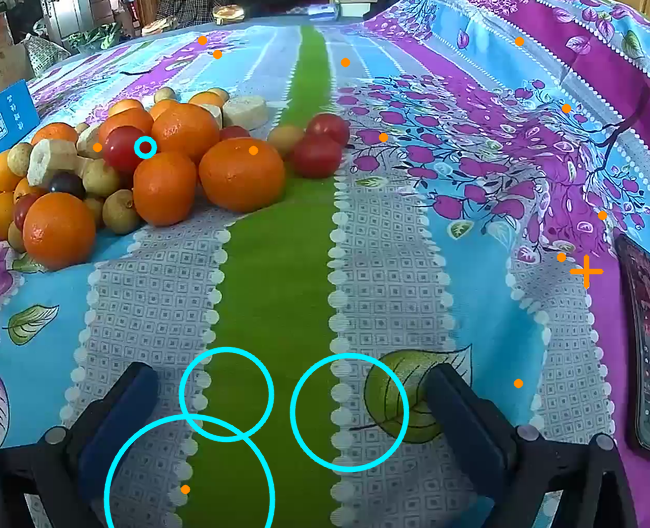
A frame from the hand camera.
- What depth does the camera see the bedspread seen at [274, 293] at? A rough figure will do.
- 123 millimeters.
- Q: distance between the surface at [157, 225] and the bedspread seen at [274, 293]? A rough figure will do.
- 79 millimeters.
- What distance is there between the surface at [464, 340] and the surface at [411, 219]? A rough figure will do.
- 67 millimeters.
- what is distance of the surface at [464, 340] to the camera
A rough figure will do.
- 112 millimeters.
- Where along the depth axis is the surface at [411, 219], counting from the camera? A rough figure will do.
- 154 millimeters.
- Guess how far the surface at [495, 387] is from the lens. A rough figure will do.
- 99 millimeters.
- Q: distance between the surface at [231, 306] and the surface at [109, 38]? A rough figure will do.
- 1191 millimeters.
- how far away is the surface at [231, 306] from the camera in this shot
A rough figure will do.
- 119 millimeters.
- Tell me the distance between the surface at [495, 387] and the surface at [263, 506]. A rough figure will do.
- 88 millimeters.
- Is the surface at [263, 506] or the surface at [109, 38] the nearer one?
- The surface at [263, 506].
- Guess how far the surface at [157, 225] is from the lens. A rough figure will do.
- 150 millimeters.
